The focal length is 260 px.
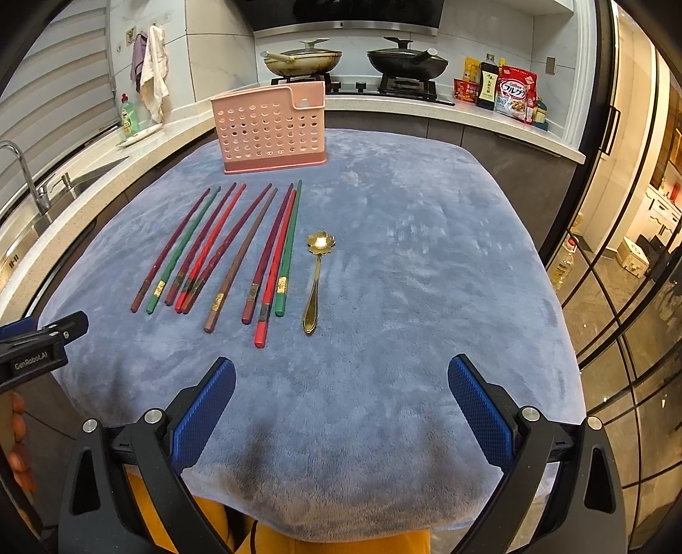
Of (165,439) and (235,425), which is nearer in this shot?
(165,439)

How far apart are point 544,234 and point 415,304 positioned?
108.7 centimetres

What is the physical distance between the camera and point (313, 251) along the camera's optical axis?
0.268 meters

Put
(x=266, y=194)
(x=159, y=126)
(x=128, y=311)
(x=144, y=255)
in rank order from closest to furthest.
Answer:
(x=128, y=311) → (x=144, y=255) → (x=266, y=194) → (x=159, y=126)

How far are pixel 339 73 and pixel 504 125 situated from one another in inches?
34.37

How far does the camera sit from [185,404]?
0.073 m

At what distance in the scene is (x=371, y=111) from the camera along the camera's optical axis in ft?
2.262

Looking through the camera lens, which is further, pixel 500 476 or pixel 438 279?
pixel 438 279

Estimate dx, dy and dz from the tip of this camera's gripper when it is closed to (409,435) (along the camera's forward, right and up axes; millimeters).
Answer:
(23, 43, -63)

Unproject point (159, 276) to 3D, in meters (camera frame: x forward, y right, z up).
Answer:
(0.246, -0.207, 0.011)

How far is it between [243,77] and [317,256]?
49.94 inches

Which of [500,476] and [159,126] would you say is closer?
[500,476]

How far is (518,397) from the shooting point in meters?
0.164

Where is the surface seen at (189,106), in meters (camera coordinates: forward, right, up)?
(0.682, -0.565, 0.665)

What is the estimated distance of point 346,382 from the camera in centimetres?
18.0

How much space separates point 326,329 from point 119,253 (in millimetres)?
320

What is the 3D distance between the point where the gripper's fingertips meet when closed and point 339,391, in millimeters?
59

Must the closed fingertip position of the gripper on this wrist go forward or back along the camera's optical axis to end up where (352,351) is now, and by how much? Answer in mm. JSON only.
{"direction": "forward", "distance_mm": 67}

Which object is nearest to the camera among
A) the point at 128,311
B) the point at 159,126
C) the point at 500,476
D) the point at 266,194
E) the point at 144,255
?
the point at 500,476

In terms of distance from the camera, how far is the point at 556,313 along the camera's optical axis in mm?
216

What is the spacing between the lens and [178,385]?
169 mm

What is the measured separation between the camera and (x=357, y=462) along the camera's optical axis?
14.1cm

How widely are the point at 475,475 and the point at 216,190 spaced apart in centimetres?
46.8

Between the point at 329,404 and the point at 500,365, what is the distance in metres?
0.141

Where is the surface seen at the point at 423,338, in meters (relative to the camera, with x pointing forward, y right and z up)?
(0.204, 0.065, -0.042)

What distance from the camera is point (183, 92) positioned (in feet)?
2.103

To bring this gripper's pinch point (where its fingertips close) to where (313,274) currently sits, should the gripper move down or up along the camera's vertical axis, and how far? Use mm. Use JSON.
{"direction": "up", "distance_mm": 48}
